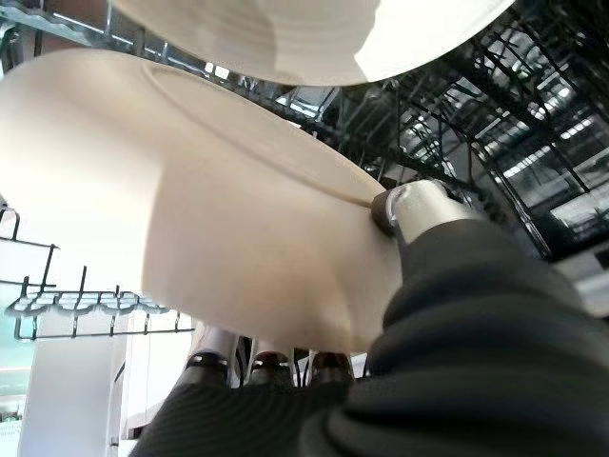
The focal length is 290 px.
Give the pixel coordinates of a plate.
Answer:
(191,210)

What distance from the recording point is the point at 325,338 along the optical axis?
3.54 inches

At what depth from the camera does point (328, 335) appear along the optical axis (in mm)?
90
